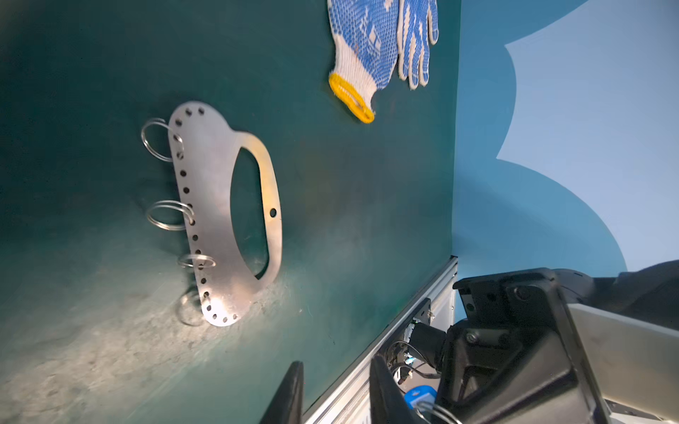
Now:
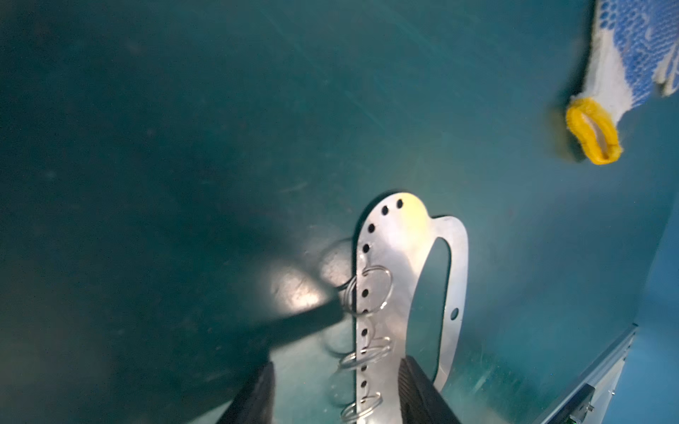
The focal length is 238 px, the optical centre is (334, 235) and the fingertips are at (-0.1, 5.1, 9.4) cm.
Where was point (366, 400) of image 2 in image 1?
[203, 266]
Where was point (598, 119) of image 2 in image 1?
[350, 90]
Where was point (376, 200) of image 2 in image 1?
[178, 102]
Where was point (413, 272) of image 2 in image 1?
[226, 168]
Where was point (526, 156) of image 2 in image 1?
[305, 106]
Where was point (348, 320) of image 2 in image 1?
[171, 193]
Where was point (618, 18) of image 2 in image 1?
[343, 29]
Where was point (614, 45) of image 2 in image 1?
[347, 45]
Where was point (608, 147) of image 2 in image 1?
[367, 110]
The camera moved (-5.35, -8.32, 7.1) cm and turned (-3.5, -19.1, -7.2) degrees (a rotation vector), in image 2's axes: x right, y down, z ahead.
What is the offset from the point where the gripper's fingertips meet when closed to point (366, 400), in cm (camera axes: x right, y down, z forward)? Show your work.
Same point in image 1: (203, 266)
Lens distortion: small
Corrected for the turn = (203, 266) rotated by (3.5, 19.1, 7.2) degrees = (292, 239)
Disparity in y = 239 − 400 = -161 px
Pixels from centre = 239 − 235 = 4 px
Depth = (focal length × move down − pixels from centre × move ahead) / disparity = (238 × (-8.32) − 4 × 7.1) / (-161) = (-1980.16 − 28.4) / (-161) = -2008.56 / (-161) = 12.5 cm
Right of the camera ≈ 1.7 cm
Down from the camera ≈ 8.0 cm
From the fingertips = (right, down, depth) − fingertips = (1.7, 8.0, 12.5) − (-0.1, 5.1, 9.4) = (1.8, 2.9, 3.1) cm
If I closed now, would that point be between the fingertips? no
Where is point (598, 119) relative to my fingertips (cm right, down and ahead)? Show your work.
Same point in image 1: (350, 90)
Lens distortion: small
Corrected for the turn = (350, 90) rotated by (3.5, 19.1, 7.2) degrees = (460, 62)
Disparity in x = 460 − 598 = -138 px
Pixels from centre = 460 − 334 = 126 px
Depth = (focal length × move right − pixels from centre × move ahead) / disparity = (238 × (-5.35) − 126 × 7.1) / (-138) = (-1273.3 − 894.6) / (-138) = -2167.9 / (-138) = 15.7 cm
Right of the camera ≈ 17.4 cm
Down from the camera ≈ -7.2 cm
From the fingertips = (right, down, depth) − fingertips = (17.4, -7.2, 15.7) − (-0.1, 5.1, 9.4) = (17.5, -12.3, 6.3) cm
If I closed now, would that point be between the fingertips? no
